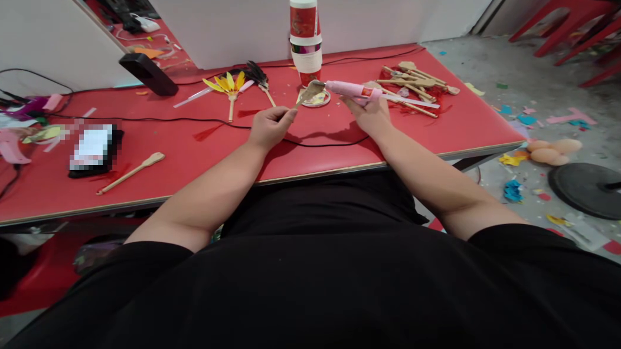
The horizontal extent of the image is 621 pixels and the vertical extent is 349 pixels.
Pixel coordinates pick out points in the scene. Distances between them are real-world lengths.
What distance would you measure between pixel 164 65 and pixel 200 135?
19.29 inches

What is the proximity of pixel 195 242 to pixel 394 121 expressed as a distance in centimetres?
52.7

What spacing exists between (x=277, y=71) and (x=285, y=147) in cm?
39.9

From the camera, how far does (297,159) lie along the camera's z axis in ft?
2.01

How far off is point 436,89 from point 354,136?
30.9cm

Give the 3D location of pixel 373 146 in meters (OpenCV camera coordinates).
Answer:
(0.147, -0.087, 0.438)

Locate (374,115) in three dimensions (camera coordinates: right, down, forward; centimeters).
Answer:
(12.4, -15.2, 36.1)

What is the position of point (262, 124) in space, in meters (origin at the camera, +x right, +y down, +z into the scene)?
(-0.096, -0.135, 0.386)

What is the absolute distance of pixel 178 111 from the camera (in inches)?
21.66

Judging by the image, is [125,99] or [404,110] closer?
[404,110]

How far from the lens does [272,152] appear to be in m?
0.44

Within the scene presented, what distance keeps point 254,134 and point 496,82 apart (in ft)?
7.20

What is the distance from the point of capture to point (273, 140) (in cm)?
40.1

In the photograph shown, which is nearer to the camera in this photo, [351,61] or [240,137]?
[240,137]

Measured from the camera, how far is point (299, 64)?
1.529 ft

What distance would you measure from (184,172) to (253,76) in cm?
42.8

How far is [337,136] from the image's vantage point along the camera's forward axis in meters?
0.46

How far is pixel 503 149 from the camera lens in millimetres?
444

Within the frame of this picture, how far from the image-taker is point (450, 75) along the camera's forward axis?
52.7cm

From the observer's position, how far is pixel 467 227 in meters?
0.29
